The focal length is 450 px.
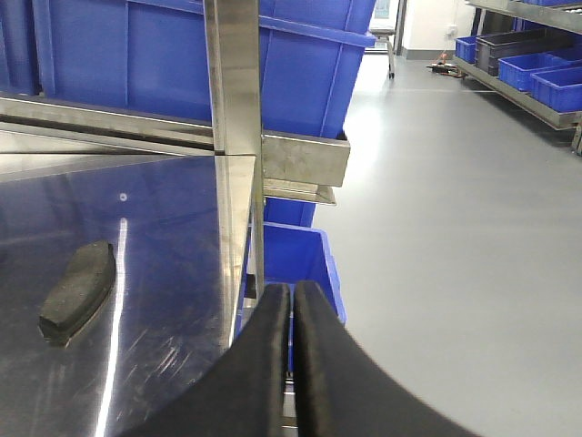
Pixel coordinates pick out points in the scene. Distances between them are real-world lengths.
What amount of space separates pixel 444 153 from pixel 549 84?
93.2cm

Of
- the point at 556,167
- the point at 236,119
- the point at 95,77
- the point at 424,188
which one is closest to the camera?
the point at 236,119

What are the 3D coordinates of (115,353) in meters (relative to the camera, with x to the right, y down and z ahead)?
(-0.117, 0.099, 0.304)

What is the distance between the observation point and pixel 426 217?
2.222 m

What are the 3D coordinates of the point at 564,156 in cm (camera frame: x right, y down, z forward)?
(175.8, -31.1, 293.1)

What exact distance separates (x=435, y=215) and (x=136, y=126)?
1.856 meters

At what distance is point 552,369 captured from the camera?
1402mm

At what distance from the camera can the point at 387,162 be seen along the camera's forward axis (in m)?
2.820

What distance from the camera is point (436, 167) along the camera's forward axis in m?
2.758

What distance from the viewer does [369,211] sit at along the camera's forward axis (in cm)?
226.0

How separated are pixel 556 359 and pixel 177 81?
56.42 inches

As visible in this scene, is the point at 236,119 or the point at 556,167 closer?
the point at 236,119

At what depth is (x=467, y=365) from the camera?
55.53 inches

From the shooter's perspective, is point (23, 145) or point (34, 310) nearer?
point (34, 310)

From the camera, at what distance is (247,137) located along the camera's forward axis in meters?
0.609

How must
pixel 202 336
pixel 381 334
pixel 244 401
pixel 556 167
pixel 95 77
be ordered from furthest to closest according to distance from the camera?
pixel 556 167
pixel 381 334
pixel 95 77
pixel 202 336
pixel 244 401

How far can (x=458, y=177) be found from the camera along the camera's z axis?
2630 millimetres

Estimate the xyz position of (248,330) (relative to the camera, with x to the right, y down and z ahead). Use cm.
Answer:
(-0.9, 2.7, 9.6)

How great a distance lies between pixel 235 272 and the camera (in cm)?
38.8

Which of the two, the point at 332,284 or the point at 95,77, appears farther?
the point at 332,284

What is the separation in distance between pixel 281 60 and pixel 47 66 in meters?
0.330

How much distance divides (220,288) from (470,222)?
2.038 m

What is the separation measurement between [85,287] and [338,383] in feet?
1.034
